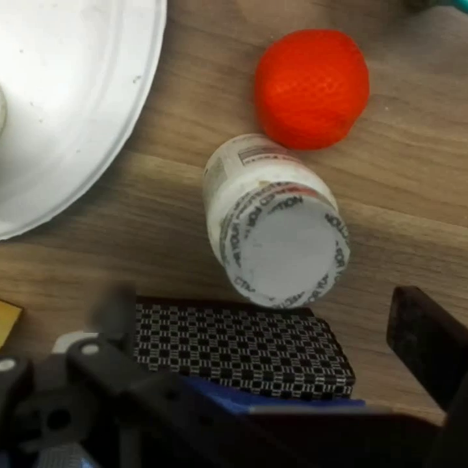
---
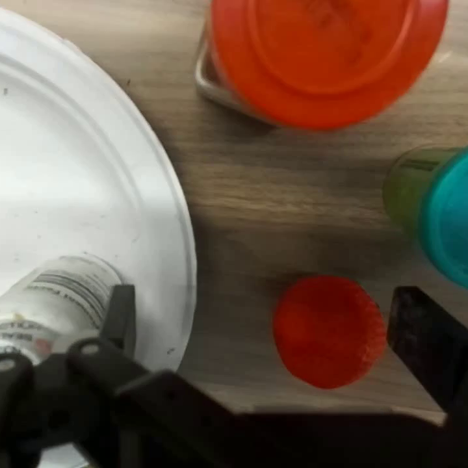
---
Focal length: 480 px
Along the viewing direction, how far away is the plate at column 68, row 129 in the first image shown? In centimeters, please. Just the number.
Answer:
20.7
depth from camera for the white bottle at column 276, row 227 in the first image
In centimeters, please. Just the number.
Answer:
13.8
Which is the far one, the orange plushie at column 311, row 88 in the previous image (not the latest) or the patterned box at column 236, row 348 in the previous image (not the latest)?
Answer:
patterned box
